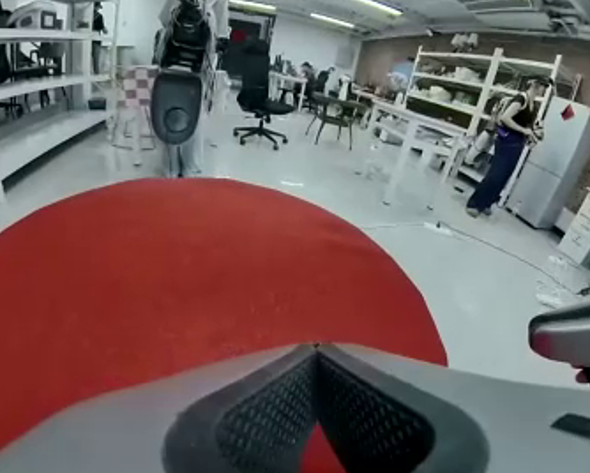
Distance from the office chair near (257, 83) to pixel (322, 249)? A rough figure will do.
2.8 m
